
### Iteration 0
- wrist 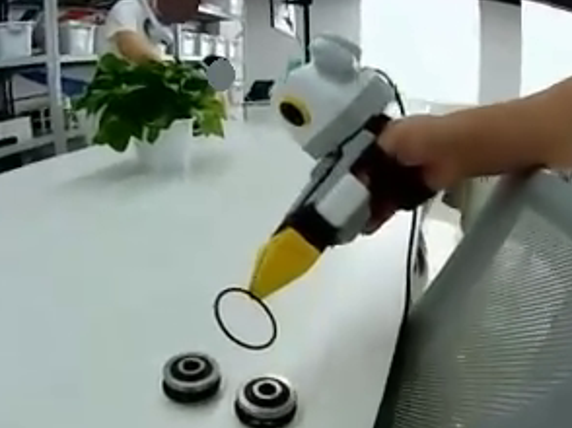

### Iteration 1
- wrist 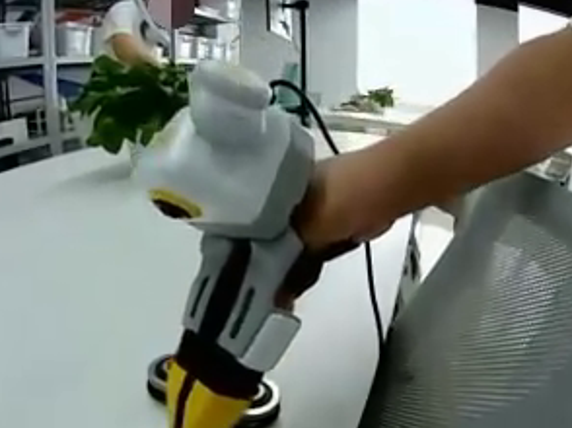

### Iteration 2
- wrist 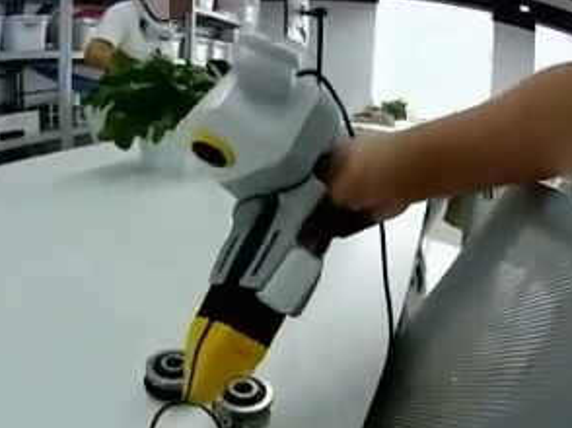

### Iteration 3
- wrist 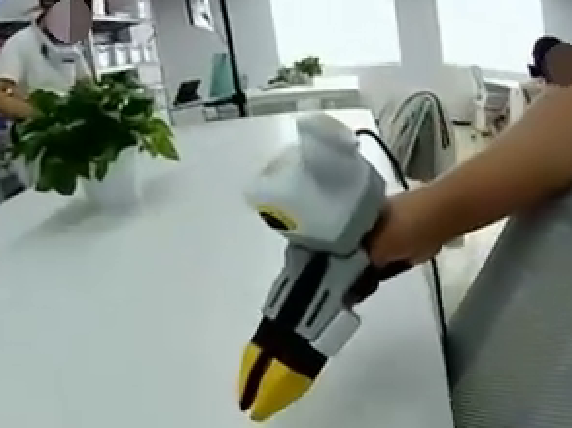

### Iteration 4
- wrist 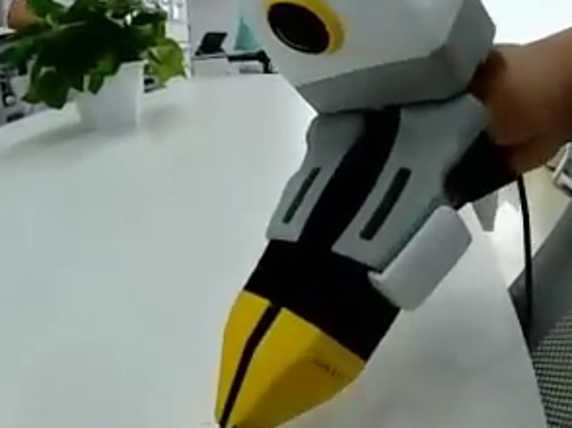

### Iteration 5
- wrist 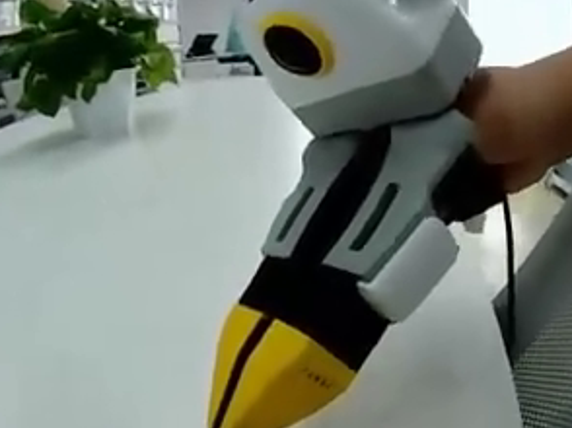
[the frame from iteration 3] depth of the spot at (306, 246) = 11.6 in
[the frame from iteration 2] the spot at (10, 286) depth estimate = 14.8 in
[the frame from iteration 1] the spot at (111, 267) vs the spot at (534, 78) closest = the spot at (534, 78)
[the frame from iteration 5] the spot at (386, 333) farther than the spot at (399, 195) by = 4.2 in
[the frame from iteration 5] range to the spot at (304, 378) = 4.5 in
